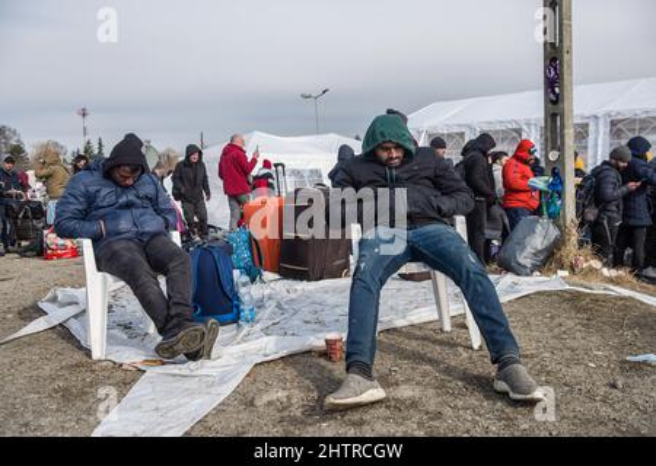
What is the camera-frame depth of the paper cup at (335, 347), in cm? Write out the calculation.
Edges: (333, 333), (335, 362)
Real size across the line of sight ≈ 16.7 cm
Size in the image = sqrt((335 - 333)^2 + (362 - 333)^2) = 29 px
Focal length ≈ 590 px
Depth = focal length * real size / size in the image = 590 * 16.7 / 29 = 339.8 cm
